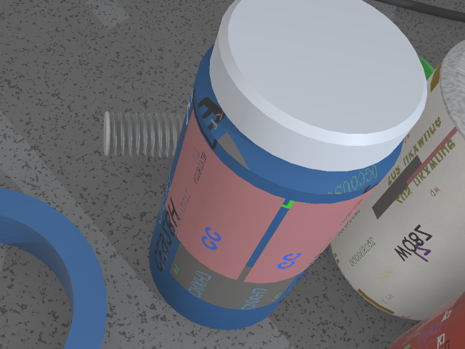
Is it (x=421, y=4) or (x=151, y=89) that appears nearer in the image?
(x=151, y=89)

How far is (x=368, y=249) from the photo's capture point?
24.3cm

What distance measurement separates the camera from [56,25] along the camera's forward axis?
1.024 feet

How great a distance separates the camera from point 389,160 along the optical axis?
161 millimetres

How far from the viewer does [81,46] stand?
0.31 metres

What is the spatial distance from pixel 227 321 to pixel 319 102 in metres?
0.12

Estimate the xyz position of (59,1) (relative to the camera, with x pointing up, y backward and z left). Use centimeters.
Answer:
(9.5, -32.3, 9.5)

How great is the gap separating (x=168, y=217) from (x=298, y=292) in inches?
3.37

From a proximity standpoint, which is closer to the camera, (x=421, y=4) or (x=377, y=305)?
(x=377, y=305)

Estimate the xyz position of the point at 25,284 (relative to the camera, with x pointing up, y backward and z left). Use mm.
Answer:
(-44, -232, 82)

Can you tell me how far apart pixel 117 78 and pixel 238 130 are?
168mm

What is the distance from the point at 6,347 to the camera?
21.8cm

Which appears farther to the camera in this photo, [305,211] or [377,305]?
[377,305]

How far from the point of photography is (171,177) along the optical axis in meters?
0.20

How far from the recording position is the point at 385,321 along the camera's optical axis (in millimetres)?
262

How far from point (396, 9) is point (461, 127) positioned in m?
0.23

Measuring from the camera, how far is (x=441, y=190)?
0.20 metres
